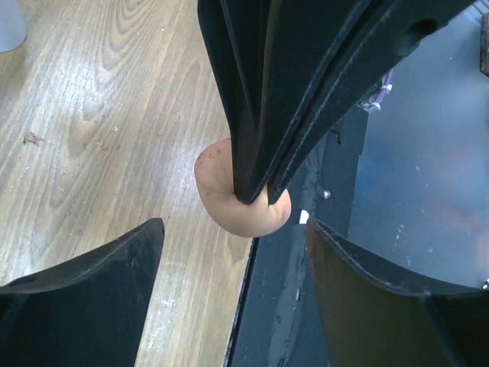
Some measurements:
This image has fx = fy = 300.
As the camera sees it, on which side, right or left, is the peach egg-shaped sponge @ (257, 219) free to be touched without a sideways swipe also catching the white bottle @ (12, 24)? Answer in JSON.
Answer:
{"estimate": "right"}
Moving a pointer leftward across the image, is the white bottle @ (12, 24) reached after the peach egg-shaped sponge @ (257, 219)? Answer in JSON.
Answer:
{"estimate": "yes"}
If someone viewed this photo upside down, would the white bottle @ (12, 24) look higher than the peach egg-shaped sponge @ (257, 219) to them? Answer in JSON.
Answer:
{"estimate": "no"}
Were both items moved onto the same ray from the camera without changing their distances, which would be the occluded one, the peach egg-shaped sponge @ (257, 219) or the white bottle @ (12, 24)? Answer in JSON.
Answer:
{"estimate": "the white bottle"}
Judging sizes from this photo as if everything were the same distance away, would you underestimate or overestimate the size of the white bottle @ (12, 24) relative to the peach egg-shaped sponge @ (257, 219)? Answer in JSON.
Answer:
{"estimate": "underestimate"}
